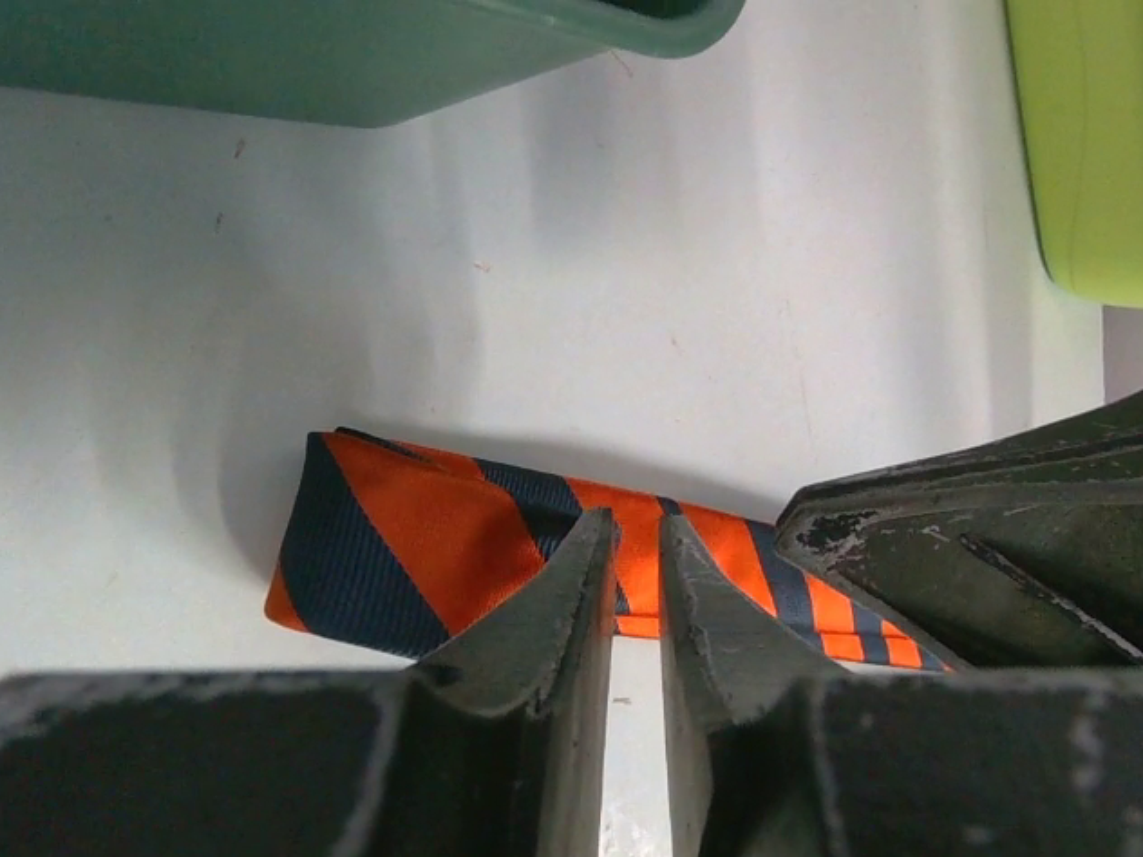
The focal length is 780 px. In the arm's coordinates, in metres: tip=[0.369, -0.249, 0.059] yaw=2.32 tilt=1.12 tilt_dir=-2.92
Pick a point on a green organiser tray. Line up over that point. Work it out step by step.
Green organiser tray: pixel (1129, 64)
Spot straight below the gripper: (494, 513)
Error right in the picture ≈ 0.350 m
Error up in the picture ≈ 0.210 m
Picture right, in the arm's axes = (cos(yaw), sin(yaw)) = (cos(2.32), sin(2.32)) = (-0.681, 0.732)
Picture up, in the arm's axes = (-sin(yaw), cos(yaw)) = (-0.732, -0.681)
Move = error right * picture right + error up * picture up = 0.350 * (-0.681, 0.732) + 0.210 * (-0.732, -0.681) = (-0.392, 0.113) m
Target = tip + move = (0.369, -0.249) + (-0.392, 0.113) = (-0.023, -0.136) m
Distance to move = sqrt((-0.392)^2 + 0.113^2) = 0.408 m
Lined up before moving (within 0.02 m)? 0.408 >= 0.02, so no
